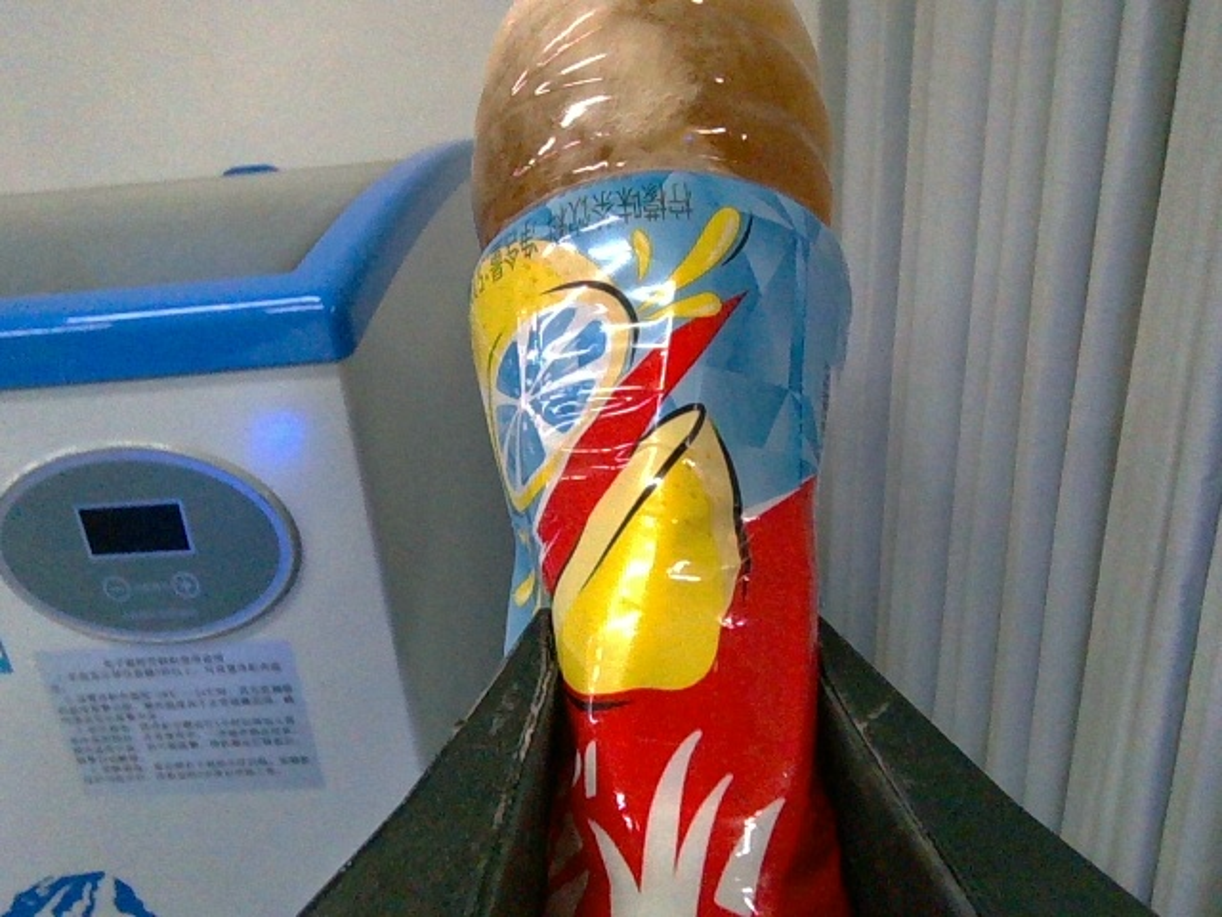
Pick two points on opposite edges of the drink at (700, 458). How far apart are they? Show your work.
True size ~ 3.7 cm
Edge pixels: (499, 458), (816, 458)
Size in the image = 816 - 499 = 317 px
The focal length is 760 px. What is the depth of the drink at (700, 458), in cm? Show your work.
Distance from the camera = focal length * true size / size in the image = 760 * 3.7 / 317 = 8.9 cm
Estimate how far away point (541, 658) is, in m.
0.081
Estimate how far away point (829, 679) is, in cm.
7.9
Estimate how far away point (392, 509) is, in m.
0.290
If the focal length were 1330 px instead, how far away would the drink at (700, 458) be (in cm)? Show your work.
Distance from the camera = focal length * true size / size in the image = 1330 * 3.7 / 317 = 15.5 cm
